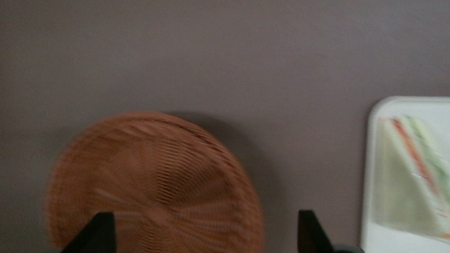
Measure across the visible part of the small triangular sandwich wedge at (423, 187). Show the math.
Actual size ≈ 15.0 cm
Edges: (423, 122), (423, 233)
Apparent size = 233 − 122 = 111 px
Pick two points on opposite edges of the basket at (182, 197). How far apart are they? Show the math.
Actual size ≈ 28.7 cm
Edges: (45, 206), (259, 206)
Apparent size = 259 − 45 = 214 px
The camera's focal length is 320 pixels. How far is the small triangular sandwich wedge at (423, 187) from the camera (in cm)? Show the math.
Distance = focal length × actual size ÷ apparent size = 320 × 15.0 ÷ 111 = 43.2 cm
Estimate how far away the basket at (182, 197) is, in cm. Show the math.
Distance = focal length × actual size ÷ apparent size = 320 × 28.7 ÷ 214 = 42.9 cm
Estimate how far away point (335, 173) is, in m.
0.420
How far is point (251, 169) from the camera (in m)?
0.431
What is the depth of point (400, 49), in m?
0.390
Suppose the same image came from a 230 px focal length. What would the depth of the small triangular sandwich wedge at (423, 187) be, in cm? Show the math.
Distance = focal length × actual size ÷ apparent size = 230 × 15.0 ÷ 111 = 31.1 cm
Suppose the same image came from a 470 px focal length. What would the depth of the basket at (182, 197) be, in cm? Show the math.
Distance = focal length × actual size ÷ apparent size = 470 × 28.7 ÷ 214 = 63.0 cm
